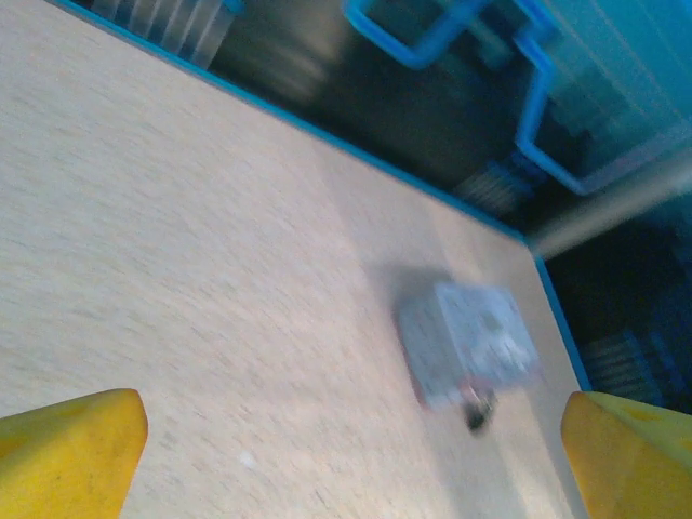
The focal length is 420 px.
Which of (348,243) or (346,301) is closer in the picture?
(346,301)

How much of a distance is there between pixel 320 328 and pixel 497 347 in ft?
0.72

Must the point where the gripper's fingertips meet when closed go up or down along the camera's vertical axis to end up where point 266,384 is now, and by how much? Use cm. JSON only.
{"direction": "down", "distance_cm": 7.8}

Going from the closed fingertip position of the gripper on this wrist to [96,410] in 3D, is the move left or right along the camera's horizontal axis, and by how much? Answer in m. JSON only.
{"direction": "left", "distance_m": 0.048}

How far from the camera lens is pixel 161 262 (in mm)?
366

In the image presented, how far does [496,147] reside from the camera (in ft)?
2.34

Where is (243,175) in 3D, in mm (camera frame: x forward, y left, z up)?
(478, 116, 95)

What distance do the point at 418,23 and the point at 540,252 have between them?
0.61 m

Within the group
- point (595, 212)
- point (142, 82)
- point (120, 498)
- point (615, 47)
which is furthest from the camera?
point (595, 212)

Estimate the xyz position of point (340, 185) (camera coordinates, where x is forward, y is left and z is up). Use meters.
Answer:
(0.585, 0.008, 0.102)

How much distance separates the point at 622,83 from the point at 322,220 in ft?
1.65

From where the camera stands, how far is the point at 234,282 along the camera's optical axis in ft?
1.32

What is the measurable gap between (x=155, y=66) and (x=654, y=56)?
66.8 cm

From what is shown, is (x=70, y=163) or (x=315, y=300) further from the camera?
(x=315, y=300)

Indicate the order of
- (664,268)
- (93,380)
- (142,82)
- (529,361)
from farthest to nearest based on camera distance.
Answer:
(664,268)
(529,361)
(142,82)
(93,380)

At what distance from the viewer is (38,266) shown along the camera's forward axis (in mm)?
304

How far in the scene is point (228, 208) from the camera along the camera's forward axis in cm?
44.2

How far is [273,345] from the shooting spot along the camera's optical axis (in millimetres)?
398

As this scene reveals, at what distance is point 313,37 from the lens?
52.3cm

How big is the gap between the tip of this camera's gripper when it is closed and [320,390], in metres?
0.33

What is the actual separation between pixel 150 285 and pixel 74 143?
0.481 feet

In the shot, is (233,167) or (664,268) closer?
(233,167)

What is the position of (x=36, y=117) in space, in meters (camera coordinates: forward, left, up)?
(0.357, 0.265, 0.121)

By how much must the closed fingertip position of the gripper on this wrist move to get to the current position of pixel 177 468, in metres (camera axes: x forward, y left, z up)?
(0.207, 0.122, -0.117)

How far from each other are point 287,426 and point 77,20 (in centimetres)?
46.1

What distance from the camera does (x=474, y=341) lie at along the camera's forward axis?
0.47m

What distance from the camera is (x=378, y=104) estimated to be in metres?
0.62
